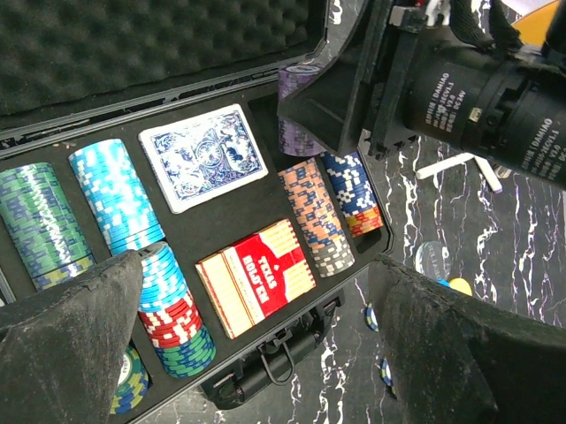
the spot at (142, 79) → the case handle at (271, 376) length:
0.276 m
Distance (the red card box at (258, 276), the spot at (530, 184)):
0.571 m
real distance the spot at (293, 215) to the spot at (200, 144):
0.104 m
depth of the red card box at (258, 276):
0.310 m
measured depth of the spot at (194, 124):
0.301 m
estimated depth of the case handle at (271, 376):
0.343 m
